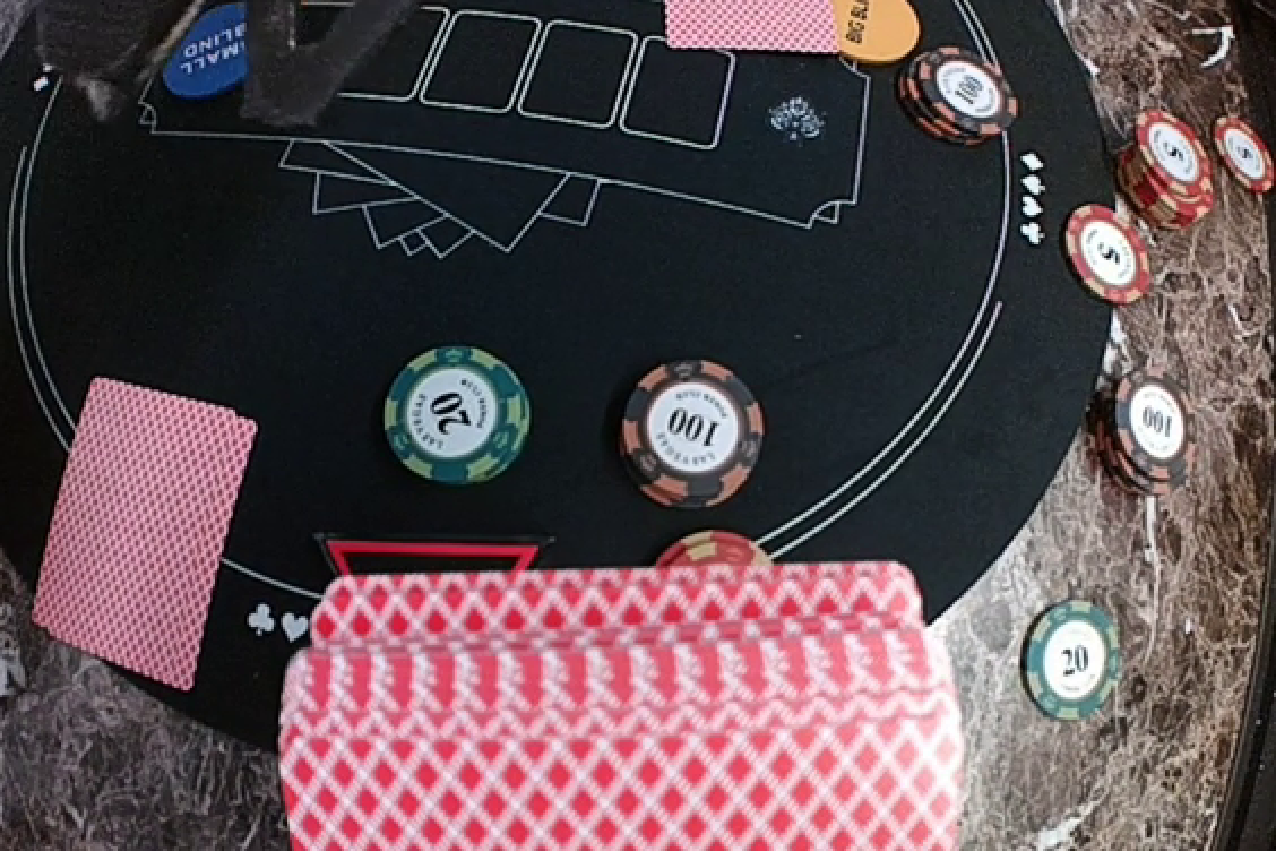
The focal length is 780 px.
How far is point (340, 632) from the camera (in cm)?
7.5
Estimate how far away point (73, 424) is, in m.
0.222
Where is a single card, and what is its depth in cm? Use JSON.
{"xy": [148, 533], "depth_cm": 22.0}
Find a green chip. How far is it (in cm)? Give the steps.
Position in the image: (458, 415)
Edges: (383, 416), (530, 416)
Apparent size = 530 - 383 = 147 px
Actual size ≈ 4.3 cm
Depth = focal length · actual size / apparent size = 780 · 4.3 / 147 = 22.8 cm
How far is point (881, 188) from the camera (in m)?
0.237
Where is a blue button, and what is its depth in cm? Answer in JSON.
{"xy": [211, 50], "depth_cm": 23.2}
